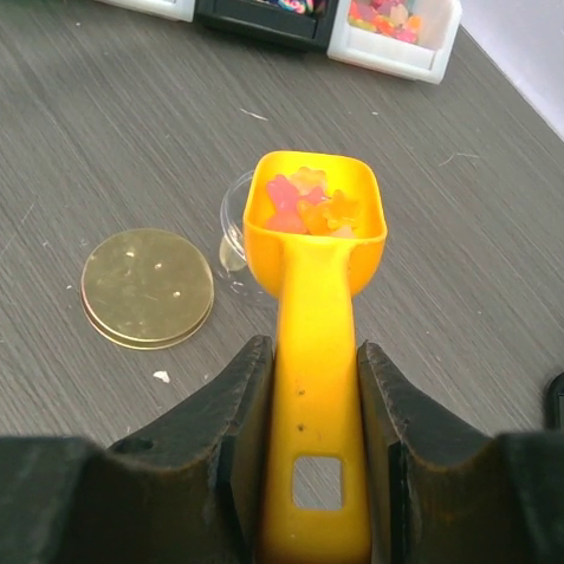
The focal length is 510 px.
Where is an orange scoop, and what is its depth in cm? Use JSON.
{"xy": [309, 268], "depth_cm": 16.7}
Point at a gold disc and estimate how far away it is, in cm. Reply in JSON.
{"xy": [146, 277], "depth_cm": 33.4}
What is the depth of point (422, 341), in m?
0.40
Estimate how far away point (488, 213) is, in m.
0.49
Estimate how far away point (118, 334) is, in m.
0.31
